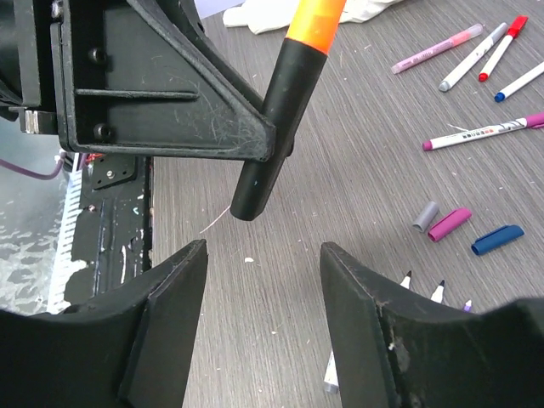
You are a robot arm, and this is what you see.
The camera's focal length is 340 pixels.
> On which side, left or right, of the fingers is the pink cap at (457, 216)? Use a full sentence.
To center on the pink cap at (457, 216), the arm must translate right.
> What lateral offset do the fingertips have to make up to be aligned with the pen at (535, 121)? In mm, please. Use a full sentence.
Laterally, the pen at (535, 121) lies away from the gripper tips by 273 mm right.
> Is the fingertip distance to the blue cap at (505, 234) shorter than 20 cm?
no
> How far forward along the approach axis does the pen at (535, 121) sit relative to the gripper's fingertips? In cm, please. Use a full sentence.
The fingertips would draw level with the pen at (535, 121) after a forward move of 20 cm.
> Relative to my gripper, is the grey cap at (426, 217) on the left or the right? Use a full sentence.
The lateral correction needed for the grey cap at (426, 217) is to the right.
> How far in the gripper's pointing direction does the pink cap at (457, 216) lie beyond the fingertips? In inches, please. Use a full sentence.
Moving straight along its axis, the tool tip reaches the level of the pink cap at (457, 216) after 4 in.
